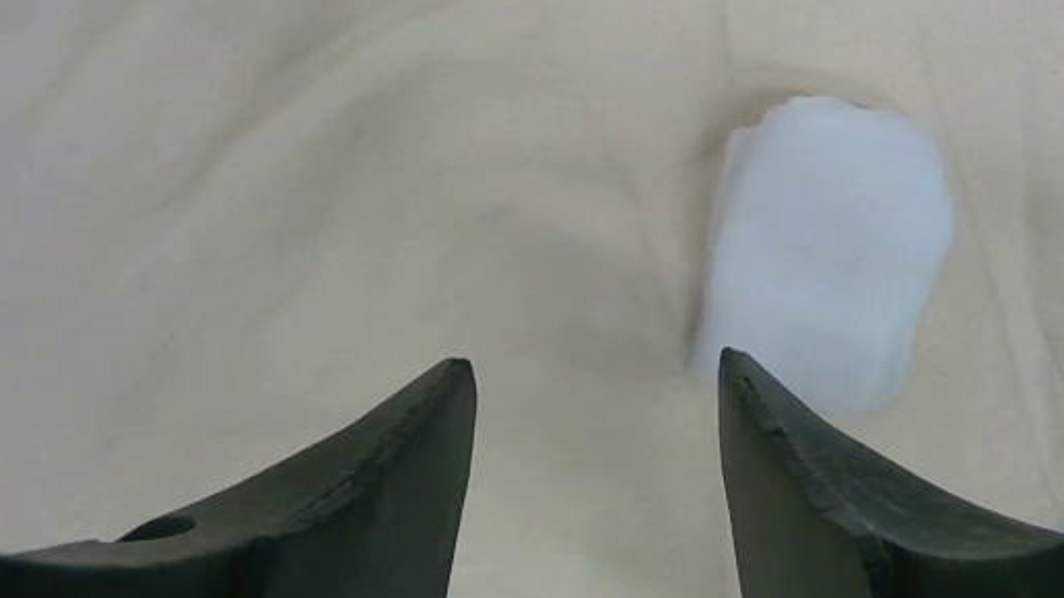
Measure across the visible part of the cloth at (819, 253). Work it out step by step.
True size ≈ 5.7 cm
Edges: (716, 228), (932, 282)
Size in pixels = √((932 - 716)² + (282 - 228)²) = 223 px
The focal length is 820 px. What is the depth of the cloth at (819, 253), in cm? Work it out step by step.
Distance from the camera = focal length · true size / size in pixels = 820 · 5.7 / 223 = 21.0 cm
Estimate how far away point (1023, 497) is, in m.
0.222
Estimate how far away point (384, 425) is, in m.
0.108
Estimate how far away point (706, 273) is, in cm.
20.4
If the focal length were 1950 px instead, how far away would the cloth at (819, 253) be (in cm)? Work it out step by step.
Distance from the camera = focal length · true size / size in pixels = 1950 · 5.7 / 223 = 49.8 cm
